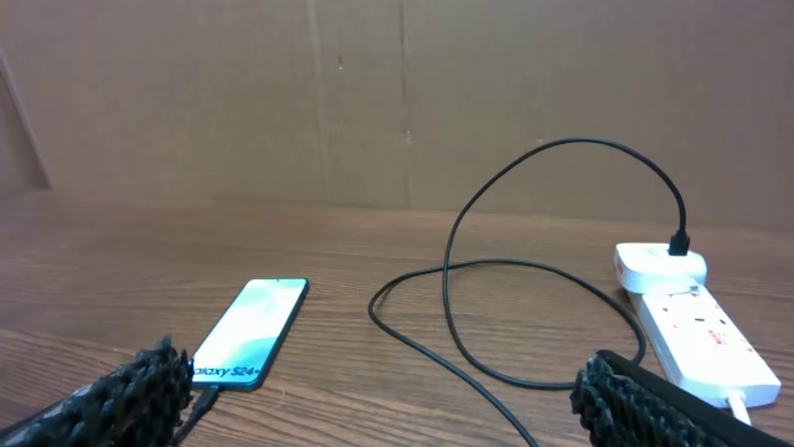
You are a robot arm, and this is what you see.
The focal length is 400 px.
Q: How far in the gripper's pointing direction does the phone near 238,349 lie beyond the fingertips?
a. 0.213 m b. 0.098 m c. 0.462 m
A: a. 0.213 m
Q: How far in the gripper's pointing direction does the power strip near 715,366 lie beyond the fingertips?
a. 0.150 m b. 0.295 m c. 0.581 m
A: a. 0.150 m
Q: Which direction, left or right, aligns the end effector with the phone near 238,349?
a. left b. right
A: a. left
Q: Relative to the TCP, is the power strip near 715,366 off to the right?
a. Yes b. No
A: a. Yes
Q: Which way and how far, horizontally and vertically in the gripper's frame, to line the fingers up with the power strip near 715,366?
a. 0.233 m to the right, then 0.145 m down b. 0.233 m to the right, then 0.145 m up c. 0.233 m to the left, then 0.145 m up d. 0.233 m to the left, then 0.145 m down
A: a. 0.233 m to the right, then 0.145 m down
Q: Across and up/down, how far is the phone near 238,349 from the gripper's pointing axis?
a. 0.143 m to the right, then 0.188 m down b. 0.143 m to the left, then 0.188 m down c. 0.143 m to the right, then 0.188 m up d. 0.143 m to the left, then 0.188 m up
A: b. 0.143 m to the left, then 0.188 m down
